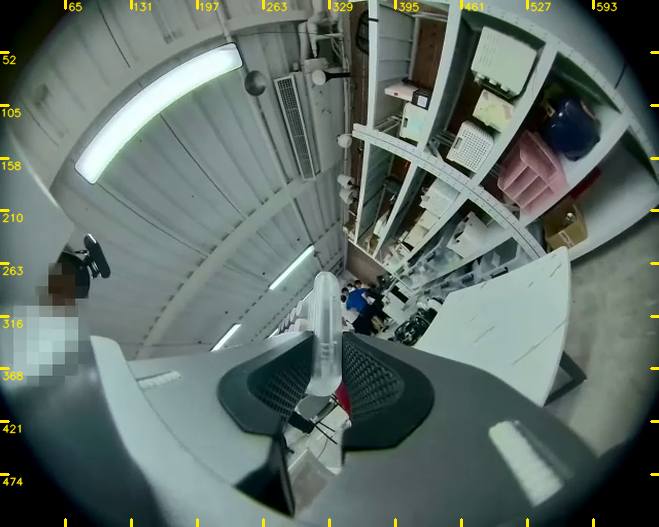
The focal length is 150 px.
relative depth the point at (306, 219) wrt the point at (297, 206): 1.5 feet
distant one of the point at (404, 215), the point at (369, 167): The point at (404, 215)
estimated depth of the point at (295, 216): 8.9 feet
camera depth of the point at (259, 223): 6.4 feet
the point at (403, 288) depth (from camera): 9.9 feet
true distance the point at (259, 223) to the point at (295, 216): 2.9 feet
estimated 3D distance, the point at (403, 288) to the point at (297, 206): 8.6 feet
